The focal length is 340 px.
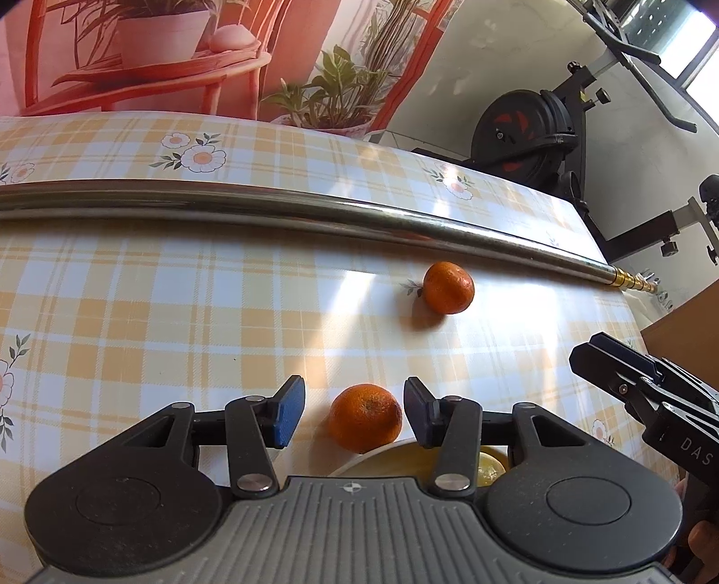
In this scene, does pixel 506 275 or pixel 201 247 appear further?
pixel 506 275

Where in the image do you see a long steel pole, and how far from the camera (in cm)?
(315, 216), 22.0 cm

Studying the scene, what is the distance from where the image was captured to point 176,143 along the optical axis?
0.240 m

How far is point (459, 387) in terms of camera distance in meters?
0.220

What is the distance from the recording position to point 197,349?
0.557 ft

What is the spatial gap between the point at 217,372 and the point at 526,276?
30.0cm

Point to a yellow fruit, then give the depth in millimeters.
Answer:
(492, 467), 145 millimeters

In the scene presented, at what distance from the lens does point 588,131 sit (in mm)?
936

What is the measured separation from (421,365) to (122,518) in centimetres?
19.6

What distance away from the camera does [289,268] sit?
0.712ft

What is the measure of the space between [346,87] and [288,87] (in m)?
0.158

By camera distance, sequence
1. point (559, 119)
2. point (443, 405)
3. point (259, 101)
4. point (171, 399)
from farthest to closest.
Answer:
point (559, 119), point (259, 101), point (171, 399), point (443, 405)

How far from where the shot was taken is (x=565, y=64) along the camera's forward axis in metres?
0.937

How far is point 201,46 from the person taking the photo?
1.154 feet

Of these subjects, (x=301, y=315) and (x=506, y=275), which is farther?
(x=506, y=275)

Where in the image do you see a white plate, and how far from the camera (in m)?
(373, 454), 0.147 m

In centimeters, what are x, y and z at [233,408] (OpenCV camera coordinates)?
(-3.5, 3.1, 9.2)

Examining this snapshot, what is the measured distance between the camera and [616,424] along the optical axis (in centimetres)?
26.5

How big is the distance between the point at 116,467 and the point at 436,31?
966 millimetres

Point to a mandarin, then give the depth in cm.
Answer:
(365, 418), 15.7 cm

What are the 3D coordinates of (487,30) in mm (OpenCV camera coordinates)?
(512, -1042, 878)
